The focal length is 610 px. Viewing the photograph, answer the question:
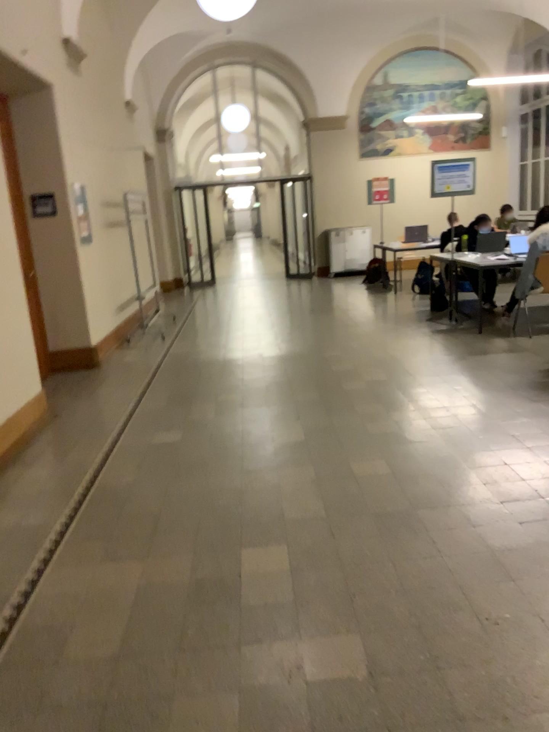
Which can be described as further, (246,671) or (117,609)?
(117,609)

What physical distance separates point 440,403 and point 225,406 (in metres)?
1.57

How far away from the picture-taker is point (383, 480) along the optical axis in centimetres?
317

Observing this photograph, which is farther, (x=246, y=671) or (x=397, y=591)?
(x=397, y=591)

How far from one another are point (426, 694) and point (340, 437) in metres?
2.14

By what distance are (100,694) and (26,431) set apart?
2.77m

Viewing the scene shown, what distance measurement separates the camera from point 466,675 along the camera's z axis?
1.81 meters

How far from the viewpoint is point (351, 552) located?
2.53 m

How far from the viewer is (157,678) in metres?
1.93

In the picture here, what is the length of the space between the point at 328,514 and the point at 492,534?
2.37ft

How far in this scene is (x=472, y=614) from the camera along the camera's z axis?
2072 mm

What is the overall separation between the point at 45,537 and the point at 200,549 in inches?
31.7

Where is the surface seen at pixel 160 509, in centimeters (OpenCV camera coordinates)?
(-57, 77, 311)

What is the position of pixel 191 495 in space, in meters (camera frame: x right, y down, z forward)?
(-0.43, 0.72, 3.24)

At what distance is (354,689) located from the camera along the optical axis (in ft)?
5.91

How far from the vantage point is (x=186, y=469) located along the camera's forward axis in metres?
3.59

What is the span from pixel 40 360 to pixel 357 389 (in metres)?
2.41

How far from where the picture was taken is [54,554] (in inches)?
108

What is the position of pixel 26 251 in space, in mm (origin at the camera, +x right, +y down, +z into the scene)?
(-1816, -780, 4496)

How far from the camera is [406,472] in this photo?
3.24 m
